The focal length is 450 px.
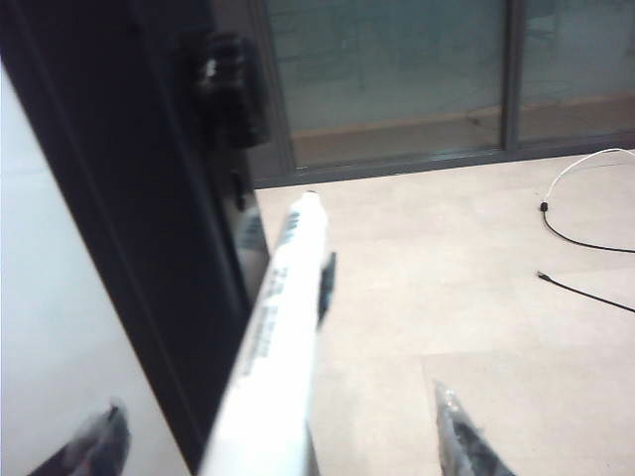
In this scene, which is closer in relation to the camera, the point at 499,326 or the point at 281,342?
the point at 281,342

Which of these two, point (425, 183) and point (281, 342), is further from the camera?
point (425, 183)

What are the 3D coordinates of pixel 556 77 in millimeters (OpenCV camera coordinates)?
(988, -674, 1924)

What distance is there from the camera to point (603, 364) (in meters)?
1.08

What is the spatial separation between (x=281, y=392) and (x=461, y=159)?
216.0 centimetres

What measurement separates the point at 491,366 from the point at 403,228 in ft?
2.42

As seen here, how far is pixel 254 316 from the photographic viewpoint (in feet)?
0.31

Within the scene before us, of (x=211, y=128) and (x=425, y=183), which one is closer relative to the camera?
(x=211, y=128)

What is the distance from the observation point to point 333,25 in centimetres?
184.6

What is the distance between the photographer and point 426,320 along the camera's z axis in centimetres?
129.8

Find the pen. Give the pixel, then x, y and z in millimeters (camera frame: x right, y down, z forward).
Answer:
(283, 308), at (-8, 15, 92)

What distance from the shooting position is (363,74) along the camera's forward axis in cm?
194.2

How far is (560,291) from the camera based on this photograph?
1.33 m

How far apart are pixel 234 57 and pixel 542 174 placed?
7.178 feet

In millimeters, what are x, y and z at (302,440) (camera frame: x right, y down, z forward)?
(-3, 32, 71)

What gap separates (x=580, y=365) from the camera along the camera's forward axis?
3.569ft

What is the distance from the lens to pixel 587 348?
1.13m

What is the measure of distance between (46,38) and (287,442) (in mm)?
71
